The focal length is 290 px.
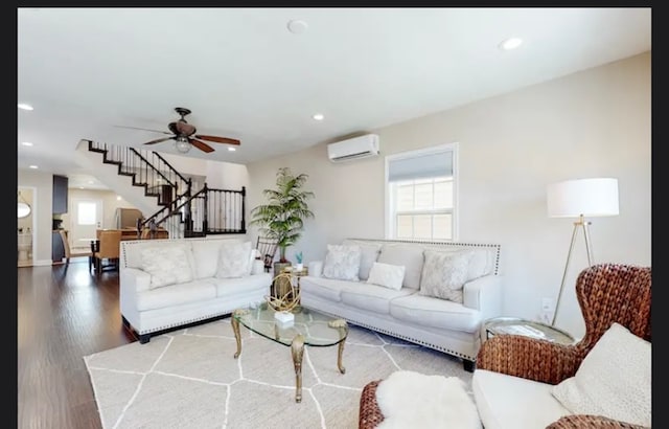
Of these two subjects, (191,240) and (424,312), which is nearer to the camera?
(424,312)

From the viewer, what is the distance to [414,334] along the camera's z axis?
9.37ft

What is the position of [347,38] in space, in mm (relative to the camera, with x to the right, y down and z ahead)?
(96, -1297, 2170)

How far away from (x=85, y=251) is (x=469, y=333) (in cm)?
1344

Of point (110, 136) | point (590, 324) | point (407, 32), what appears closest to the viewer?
point (590, 324)

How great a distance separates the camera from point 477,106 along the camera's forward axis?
3.37 m

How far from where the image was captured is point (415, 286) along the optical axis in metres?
3.36

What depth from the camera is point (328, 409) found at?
78.2 inches

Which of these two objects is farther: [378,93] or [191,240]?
[191,240]

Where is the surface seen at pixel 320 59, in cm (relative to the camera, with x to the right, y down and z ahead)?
(-12, -129, 246)

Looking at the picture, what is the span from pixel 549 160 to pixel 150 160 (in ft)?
28.5

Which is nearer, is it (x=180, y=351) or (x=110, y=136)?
(x=180, y=351)

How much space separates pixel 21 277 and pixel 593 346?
9434mm

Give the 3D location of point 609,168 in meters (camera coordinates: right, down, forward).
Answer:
(2.43, -0.40, 2.60)

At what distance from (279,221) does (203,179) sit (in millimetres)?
5231

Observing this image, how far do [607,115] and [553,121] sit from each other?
39 centimetres

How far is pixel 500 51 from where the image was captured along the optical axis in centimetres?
237

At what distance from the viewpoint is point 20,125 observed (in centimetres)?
419

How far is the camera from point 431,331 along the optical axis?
2744 mm

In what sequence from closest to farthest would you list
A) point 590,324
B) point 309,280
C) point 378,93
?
point 590,324
point 378,93
point 309,280

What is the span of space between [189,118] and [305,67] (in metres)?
2.10

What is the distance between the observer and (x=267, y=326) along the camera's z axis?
8.20ft

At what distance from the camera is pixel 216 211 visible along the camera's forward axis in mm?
7738
